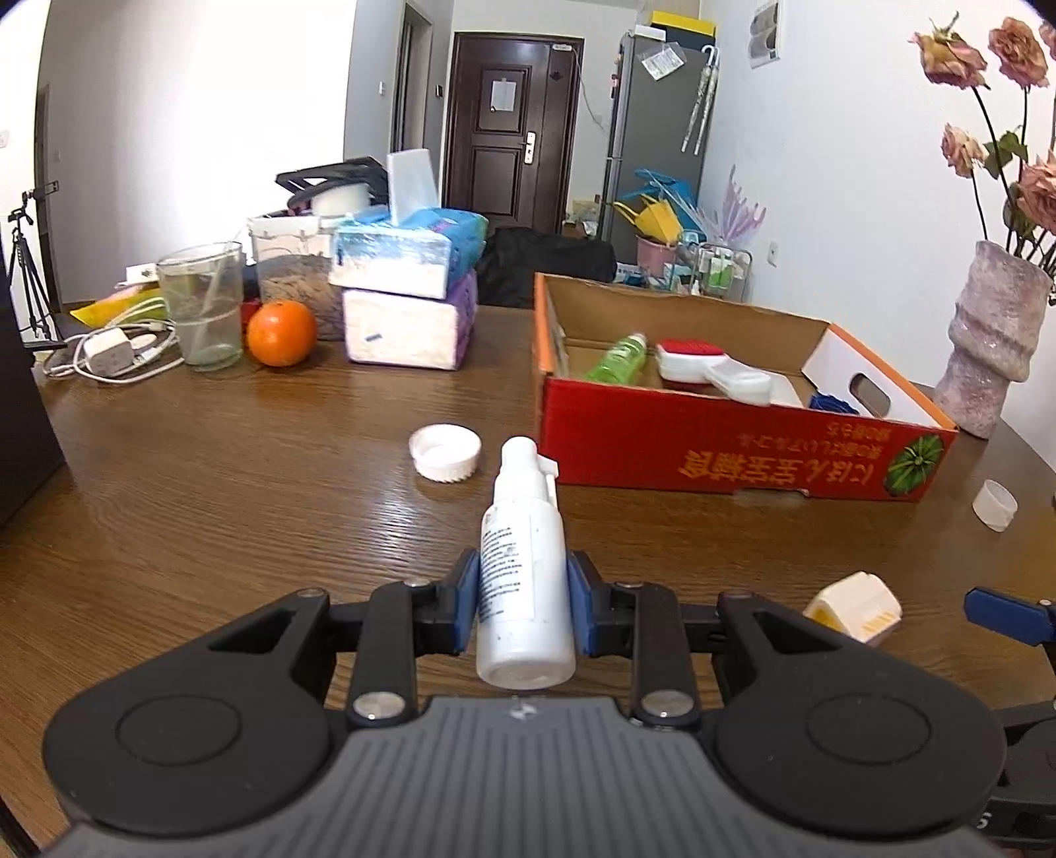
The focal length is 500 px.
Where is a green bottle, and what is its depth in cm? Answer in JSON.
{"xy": [621, 364], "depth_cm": 37.9}
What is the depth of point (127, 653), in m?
0.156
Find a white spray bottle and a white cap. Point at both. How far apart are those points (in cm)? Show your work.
White spray bottle: pixel (526, 645), depth ≈ 11.6 cm
White cap: pixel (445, 451), depth ≈ 29.5 cm
Offset in the image plane ≈ 6.6 cm
Depth offset = 29.5 - 11.6 = 17.9 cm
Distance = √(offset in the image plane² + depth offset²) = √(6.6² + 17.9²) = 19.1 cm
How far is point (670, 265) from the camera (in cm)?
229.3
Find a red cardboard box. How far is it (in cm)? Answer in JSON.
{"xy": [643, 436], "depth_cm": 27.4}
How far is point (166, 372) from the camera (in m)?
0.379
